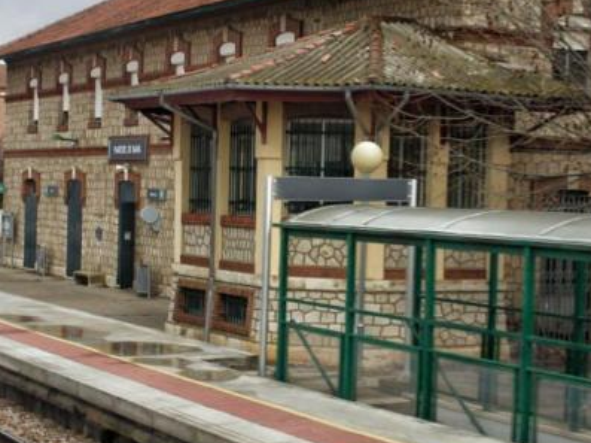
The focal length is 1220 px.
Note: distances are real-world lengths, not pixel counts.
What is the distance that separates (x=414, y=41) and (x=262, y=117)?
107 inches

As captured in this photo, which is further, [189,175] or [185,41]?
[185,41]

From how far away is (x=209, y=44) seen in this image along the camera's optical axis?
82.8 feet

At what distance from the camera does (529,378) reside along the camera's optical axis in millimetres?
10546

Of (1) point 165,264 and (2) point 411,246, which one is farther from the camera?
(1) point 165,264

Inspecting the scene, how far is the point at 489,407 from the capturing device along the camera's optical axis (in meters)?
11.2

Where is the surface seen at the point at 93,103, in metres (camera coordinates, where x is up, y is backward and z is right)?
(2.93, -30.39, -5.05)

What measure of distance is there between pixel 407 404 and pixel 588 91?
740 centimetres

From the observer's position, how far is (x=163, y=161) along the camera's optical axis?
26498mm

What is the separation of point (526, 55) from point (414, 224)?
27.5 ft

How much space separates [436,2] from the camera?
19272 millimetres

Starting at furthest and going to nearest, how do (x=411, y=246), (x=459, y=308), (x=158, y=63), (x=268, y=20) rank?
(x=158, y=63) > (x=268, y=20) > (x=459, y=308) > (x=411, y=246)

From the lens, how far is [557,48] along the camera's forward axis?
18921 mm

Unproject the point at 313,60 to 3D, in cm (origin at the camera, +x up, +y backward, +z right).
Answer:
(236, -1791, 26)

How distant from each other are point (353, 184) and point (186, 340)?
521 centimetres

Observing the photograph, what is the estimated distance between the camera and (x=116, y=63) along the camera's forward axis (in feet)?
96.3

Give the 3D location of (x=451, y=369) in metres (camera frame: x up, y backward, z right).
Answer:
(-1.39, -11.57, 1.47)

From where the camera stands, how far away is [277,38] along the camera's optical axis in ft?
74.4

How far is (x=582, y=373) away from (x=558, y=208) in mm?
9115

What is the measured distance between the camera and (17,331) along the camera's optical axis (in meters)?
18.1

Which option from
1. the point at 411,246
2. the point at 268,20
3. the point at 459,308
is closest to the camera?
the point at 411,246

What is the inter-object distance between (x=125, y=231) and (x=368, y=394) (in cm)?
1605

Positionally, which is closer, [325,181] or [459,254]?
[325,181]
